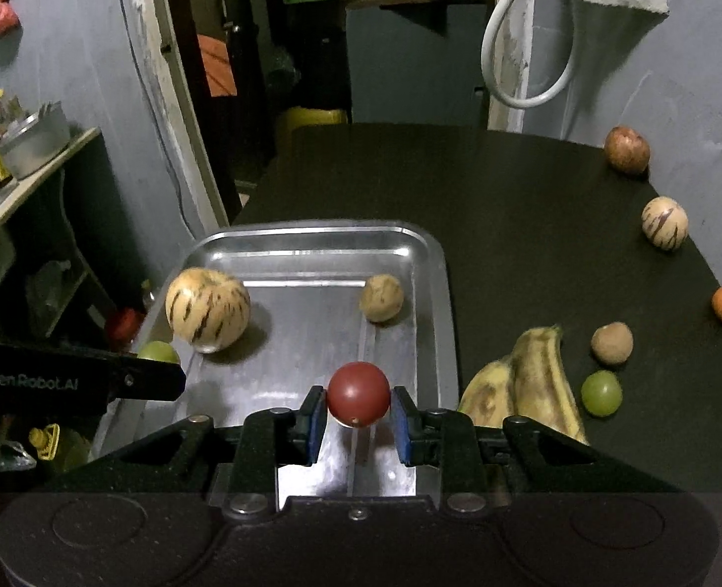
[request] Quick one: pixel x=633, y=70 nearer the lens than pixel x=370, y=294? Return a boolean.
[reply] False
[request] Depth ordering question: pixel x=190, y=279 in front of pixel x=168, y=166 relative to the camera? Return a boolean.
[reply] True
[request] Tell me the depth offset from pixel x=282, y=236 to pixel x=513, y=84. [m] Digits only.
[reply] 0.322
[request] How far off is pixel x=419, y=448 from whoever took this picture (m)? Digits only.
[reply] 0.096
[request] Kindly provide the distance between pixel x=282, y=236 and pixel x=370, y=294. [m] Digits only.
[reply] 0.104
